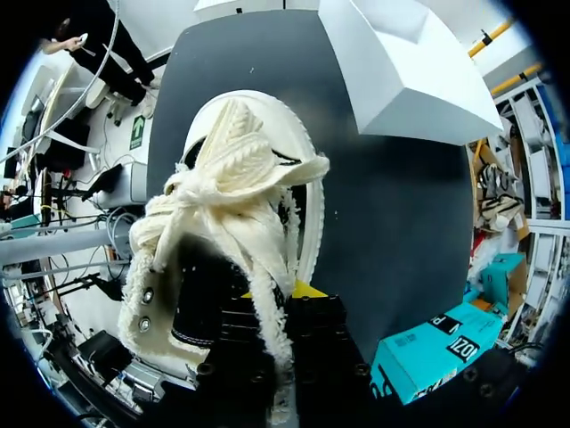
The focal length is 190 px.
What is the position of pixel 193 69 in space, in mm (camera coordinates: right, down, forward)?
(-190, -293, 267)

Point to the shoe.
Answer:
(233, 204)

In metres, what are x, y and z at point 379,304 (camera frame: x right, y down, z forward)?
(0.164, 0.162, 0.273)

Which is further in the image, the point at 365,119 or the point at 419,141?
the point at 419,141

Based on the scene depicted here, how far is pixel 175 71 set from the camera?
0.876ft

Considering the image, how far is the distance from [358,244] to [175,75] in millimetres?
487

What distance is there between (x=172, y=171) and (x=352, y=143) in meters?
0.297

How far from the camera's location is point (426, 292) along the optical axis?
27.3 cm

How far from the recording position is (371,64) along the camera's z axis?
0.557 feet

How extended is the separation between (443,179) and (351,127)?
0.218 metres

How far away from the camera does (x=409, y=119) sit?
0.199m

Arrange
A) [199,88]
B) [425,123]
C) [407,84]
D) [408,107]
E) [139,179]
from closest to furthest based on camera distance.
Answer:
[407,84], [408,107], [425,123], [199,88], [139,179]

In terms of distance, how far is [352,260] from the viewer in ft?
0.893

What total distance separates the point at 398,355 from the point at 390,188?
296mm

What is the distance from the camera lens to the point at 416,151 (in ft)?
0.890

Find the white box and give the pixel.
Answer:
[411, 71]

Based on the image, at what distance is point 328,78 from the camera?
0.269 metres

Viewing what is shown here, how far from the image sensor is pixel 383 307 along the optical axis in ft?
0.895
